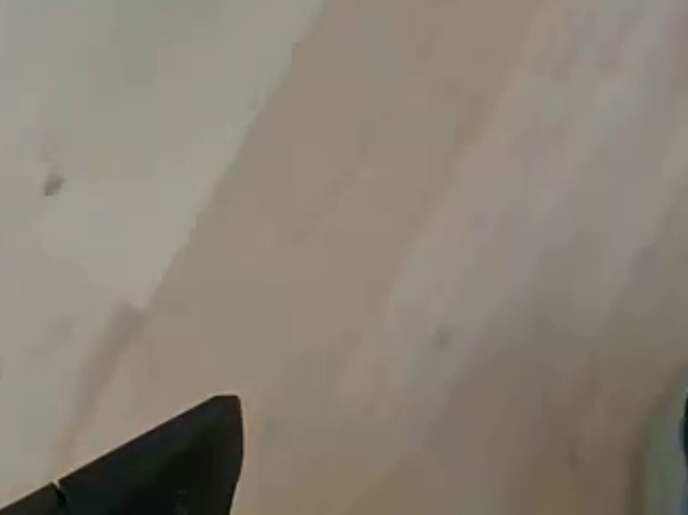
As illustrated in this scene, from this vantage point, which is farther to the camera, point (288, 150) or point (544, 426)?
point (288, 150)

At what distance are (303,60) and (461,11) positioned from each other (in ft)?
0.130

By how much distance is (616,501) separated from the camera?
0.466 ft

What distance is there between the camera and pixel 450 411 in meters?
0.152

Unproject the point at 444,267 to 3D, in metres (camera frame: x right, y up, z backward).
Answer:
(0.023, -0.002, -0.157)

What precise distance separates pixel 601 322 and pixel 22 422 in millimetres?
138

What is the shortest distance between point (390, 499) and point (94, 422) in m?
0.072

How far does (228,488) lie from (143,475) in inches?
0.94

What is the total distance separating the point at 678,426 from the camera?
14.2cm

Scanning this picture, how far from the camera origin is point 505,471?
0.484 ft

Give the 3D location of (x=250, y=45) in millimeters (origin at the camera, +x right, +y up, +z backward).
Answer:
(-23, 52, -175)

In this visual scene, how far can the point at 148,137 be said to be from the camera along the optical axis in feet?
0.576

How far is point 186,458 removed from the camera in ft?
0.278

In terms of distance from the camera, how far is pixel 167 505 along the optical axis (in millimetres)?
80

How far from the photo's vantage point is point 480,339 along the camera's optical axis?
0.502 feet

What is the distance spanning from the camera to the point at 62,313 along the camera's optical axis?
172mm

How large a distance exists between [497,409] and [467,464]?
14 millimetres

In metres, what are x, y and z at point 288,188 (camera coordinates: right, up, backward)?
(-0.013, 0.016, -0.167)

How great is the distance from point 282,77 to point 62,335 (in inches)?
3.22
